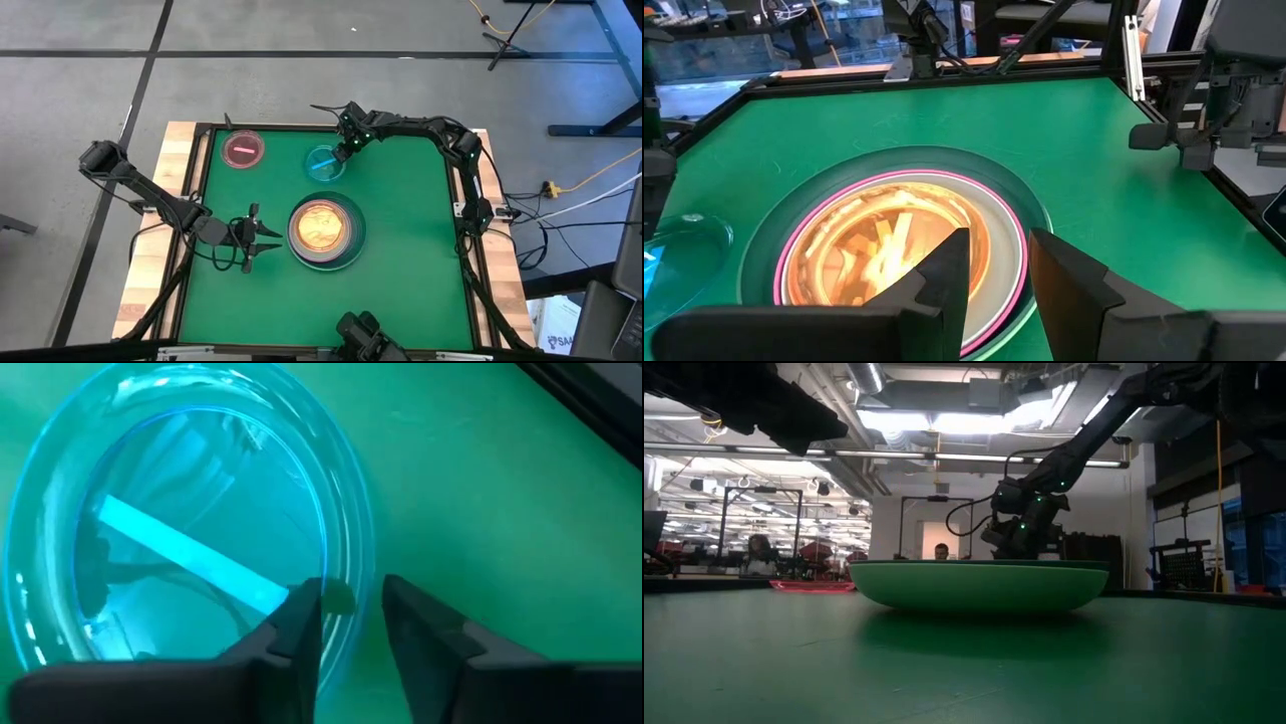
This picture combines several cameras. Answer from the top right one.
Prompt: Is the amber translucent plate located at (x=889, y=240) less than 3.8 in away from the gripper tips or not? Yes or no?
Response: no

